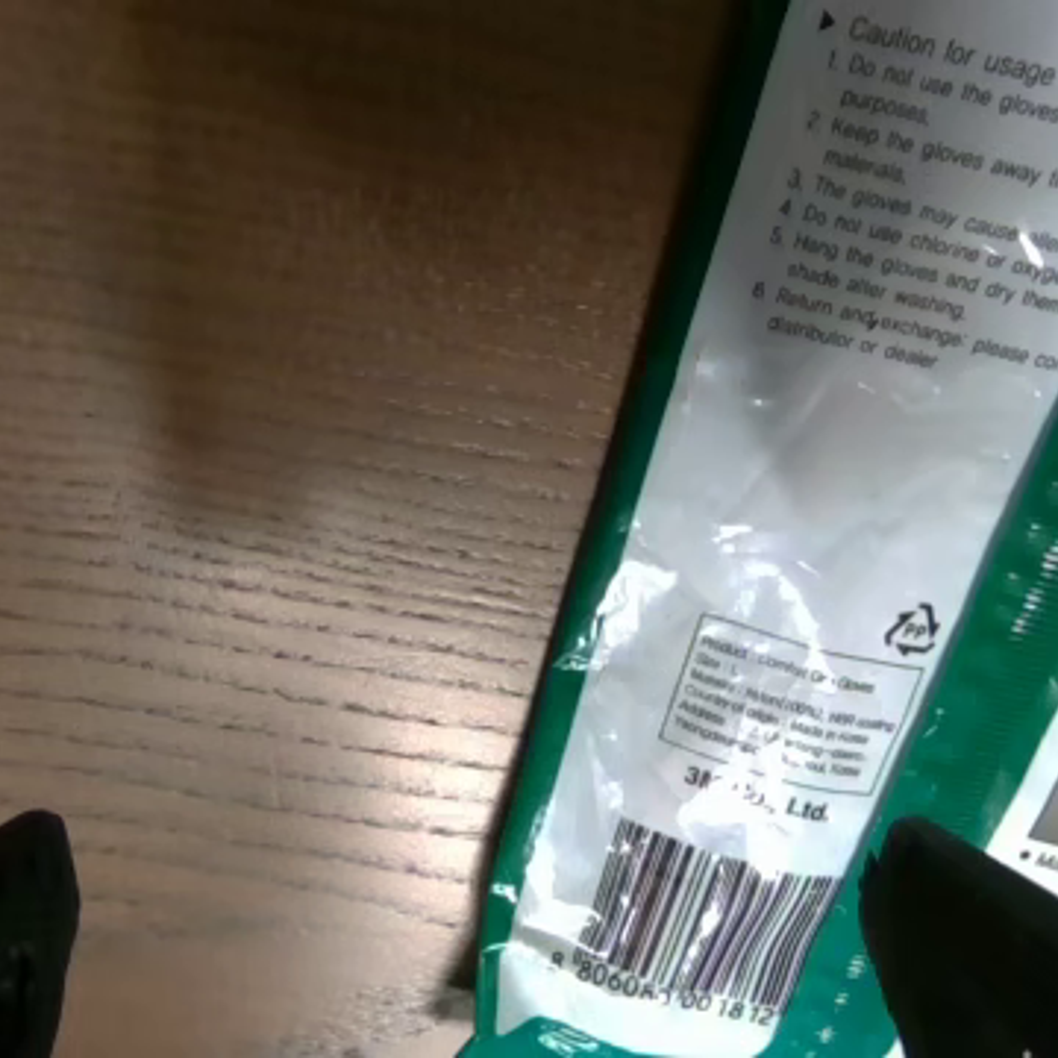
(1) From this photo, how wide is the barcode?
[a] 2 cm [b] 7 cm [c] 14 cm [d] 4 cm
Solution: [d]
